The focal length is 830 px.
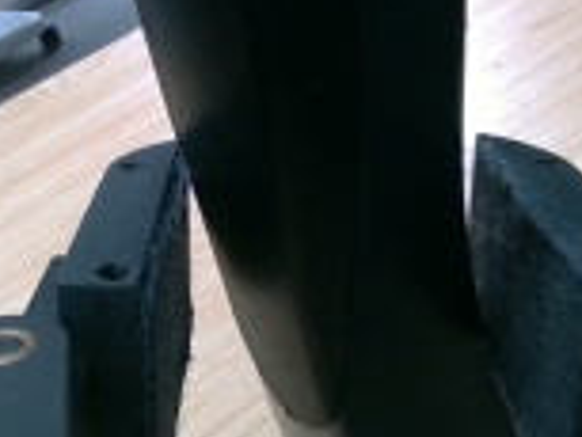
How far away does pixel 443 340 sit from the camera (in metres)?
0.09

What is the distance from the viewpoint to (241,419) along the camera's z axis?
31.7cm

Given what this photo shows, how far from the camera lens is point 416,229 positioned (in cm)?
8.5

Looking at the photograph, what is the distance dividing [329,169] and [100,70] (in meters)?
0.50

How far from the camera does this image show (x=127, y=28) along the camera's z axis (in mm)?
1946

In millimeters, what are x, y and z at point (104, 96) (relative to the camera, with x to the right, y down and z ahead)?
(-121, -79, 526)

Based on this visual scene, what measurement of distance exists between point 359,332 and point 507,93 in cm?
35.2

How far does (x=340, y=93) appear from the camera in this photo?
7.6 centimetres

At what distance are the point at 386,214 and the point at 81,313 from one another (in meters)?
0.03

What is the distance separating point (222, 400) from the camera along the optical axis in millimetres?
326

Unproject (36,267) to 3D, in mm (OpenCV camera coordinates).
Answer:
(-130, 25, 416)

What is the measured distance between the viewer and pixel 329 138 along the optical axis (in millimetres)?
78

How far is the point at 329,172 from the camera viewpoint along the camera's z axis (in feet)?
0.26

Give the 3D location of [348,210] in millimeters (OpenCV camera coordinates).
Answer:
(5, -1, 81)

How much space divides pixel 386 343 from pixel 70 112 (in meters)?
0.47

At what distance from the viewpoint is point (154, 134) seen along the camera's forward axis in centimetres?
47.6
